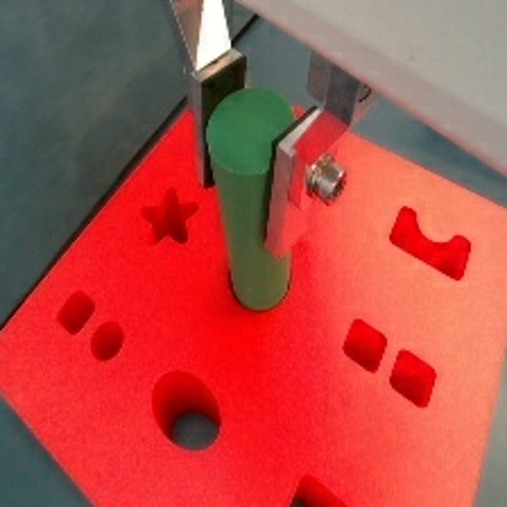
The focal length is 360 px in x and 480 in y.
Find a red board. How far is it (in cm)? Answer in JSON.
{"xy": [367, 397], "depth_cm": 17.0}
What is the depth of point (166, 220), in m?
0.244
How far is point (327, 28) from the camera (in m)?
0.068
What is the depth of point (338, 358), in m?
0.179
